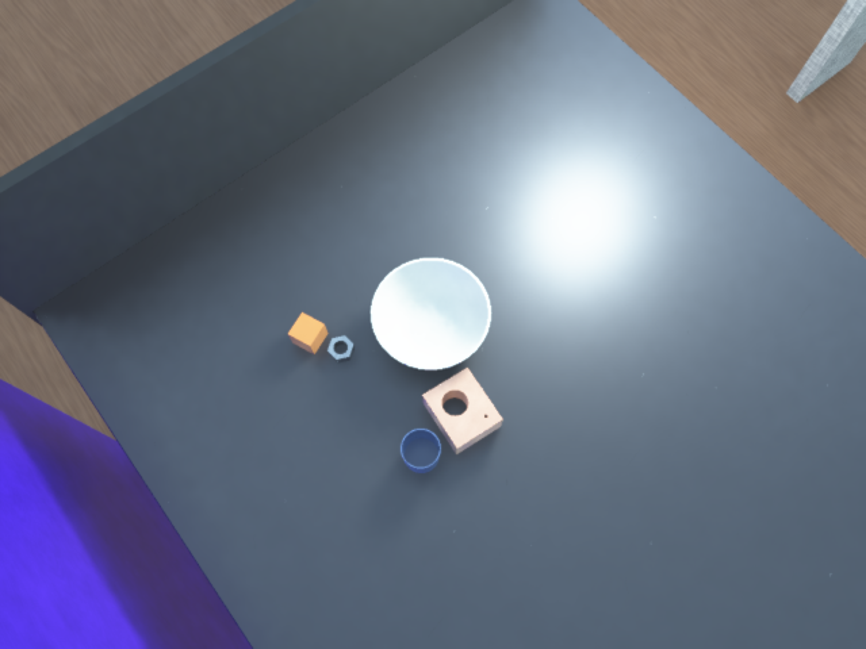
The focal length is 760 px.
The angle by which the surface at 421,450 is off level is 0°.
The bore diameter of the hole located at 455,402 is 4 cm.
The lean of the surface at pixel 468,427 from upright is 90°.
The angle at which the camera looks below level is 69°.
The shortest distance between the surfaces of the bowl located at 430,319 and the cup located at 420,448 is 8 cm.
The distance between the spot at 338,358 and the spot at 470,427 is 21 cm.
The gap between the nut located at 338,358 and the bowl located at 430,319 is 4 cm.
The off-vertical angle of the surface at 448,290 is 44°.
